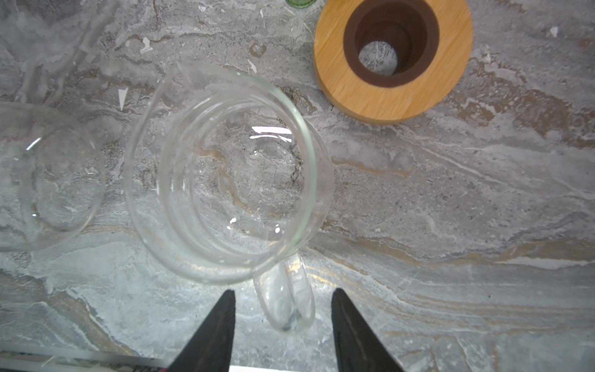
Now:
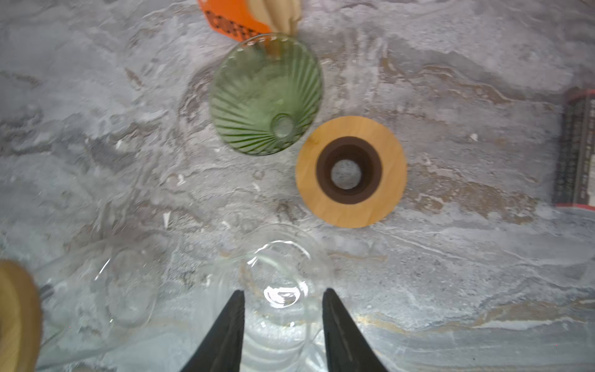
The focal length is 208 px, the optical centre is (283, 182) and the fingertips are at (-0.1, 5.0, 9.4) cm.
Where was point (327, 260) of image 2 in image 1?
[334, 170]
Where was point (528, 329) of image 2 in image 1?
[558, 268]
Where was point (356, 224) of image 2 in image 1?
[387, 116]
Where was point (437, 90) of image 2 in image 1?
out of view
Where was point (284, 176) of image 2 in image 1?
[292, 55]
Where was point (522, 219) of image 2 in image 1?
[586, 142]
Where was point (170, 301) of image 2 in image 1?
[122, 203]
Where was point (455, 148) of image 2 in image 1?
[526, 43]
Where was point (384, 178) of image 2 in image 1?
[439, 53]
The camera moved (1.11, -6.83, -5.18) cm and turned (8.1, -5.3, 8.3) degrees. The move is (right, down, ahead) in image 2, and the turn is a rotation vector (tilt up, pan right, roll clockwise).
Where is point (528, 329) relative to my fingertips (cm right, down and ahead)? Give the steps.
In image 1: (558, 268)
Lens distortion: small
With the camera's turn undone = (558, 268) rotated by (-8.1, 5.3, -8.3) degrees = (655, 269)
Parallax in x = 655 - 528 = 127 px
Pixels from centre = 655 - 283 = 372 px
Depth = (focal length · move right - pixels from centre · move ahead) / parallax = (208 · 1.11 - 372 · (-5.18)) / 127 = (230.88 - (-1926.96)) / 127 = 2157.84 / 127 = 17.0 cm
Right of the camera ≈ 20.0 cm
Down from the camera ≈ 11.2 cm
From the fingertips = (right, down, depth) - fingertips = (20.0, 11.2, 17.0) - (-0.1, 5.0, 9.4) = (20.1, 6.2, 7.6) cm
Between the fingers? no
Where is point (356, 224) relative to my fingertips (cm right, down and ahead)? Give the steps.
In image 1: (387, 116)
Lens distortion: small
With the camera's turn undone = (387, 116) rotated by (-8.1, 5.3, -8.3) degrees = (399, 129)
Parallax in y = 129 - 224 = -95 px
Pixels from centre = 129 - 182 = -53 px
Depth = (focal length · move down - pixels from centre · move ahead) / parallax = (208 · (-6.83) - (-53) · (-5.18)) / (-95) = (-1420.64 - 274.54) / (-95) = -1695.18 / (-95) = 17.8 cm
Right of the camera ≈ 6.3 cm
Down from the camera ≈ 3.4 cm
From the fingertips = (right, down, depth) - fingertips = (6.3, 3.4, 17.8) - (-0.1, 5.0, 9.4) = (6.4, -1.6, 8.4) cm
Between the fingers? no
